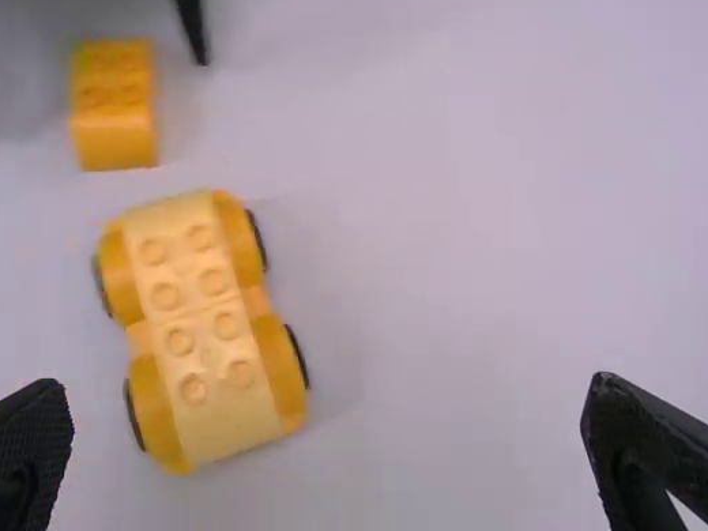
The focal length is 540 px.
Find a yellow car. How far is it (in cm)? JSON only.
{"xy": [215, 387], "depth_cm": 16.8}
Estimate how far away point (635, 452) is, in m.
0.079
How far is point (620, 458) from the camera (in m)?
0.083
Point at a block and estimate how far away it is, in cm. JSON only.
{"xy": [112, 121], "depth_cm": 21.2}
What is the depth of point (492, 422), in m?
0.214
